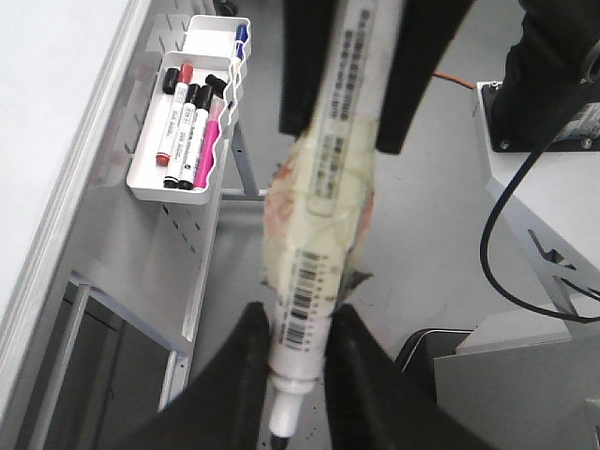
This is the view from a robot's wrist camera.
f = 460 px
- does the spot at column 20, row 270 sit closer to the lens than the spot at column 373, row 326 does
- yes
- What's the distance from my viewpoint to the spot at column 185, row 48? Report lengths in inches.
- 25 in
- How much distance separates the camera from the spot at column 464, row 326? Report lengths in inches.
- 42 in
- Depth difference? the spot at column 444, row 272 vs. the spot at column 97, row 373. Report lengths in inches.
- 8 in
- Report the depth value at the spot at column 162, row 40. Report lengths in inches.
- 22 in
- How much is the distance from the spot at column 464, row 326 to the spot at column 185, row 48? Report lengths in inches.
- 33 in
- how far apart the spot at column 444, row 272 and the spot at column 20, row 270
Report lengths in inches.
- 40 in
